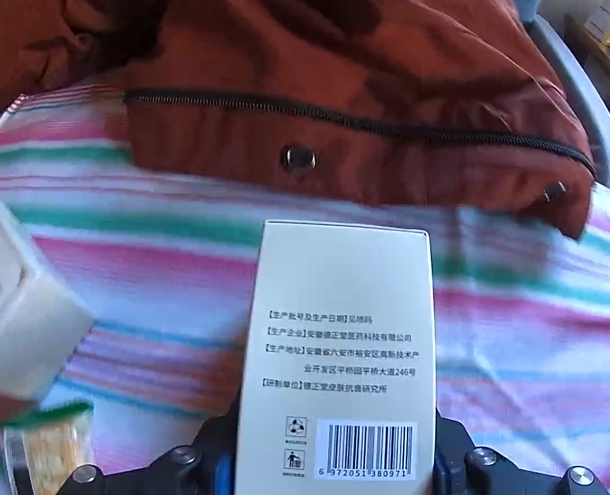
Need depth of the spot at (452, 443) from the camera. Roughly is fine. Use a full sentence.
From the lens, the spot at (452, 443) is about 7 cm away.
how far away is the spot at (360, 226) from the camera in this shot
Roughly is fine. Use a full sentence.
The camera sees the spot at (360, 226) at a depth of 10 cm.
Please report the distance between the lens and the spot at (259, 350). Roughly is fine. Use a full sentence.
From where the picture was taken, the spot at (259, 350) is about 8 cm away.
